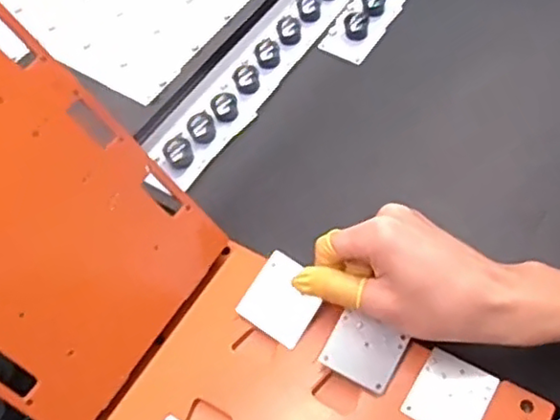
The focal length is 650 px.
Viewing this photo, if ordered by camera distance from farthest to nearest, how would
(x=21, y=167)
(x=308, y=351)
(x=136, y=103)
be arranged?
(x=136, y=103) > (x=308, y=351) > (x=21, y=167)

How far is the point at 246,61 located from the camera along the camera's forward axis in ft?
1.904

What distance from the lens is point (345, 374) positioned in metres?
0.392

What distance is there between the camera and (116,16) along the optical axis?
630 mm

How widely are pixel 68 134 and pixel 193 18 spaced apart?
278 mm

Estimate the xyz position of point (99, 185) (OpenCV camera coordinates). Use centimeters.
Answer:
(-10.6, -1.4, 39.4)

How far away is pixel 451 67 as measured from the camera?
567 mm

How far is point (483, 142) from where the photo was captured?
1.805 feet

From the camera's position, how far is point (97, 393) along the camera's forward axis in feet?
1.286

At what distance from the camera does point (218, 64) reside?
1.931 feet

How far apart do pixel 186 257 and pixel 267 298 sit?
0.060m

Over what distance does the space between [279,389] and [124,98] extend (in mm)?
293

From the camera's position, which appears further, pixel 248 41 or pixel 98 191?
pixel 248 41

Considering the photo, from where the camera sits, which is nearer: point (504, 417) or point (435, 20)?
point (504, 417)

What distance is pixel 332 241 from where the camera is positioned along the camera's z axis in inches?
15.79

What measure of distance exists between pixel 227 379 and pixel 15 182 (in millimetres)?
169

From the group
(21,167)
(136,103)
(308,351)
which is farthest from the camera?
(136,103)

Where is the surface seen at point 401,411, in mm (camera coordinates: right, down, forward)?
(73, 121, 382)

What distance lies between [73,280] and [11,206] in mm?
54

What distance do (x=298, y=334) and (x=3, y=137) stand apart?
20.4 cm

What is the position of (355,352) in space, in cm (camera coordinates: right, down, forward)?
(4.7, 8.8, 39.6)

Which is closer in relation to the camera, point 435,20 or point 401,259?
point 401,259

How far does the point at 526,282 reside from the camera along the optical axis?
14.73 inches
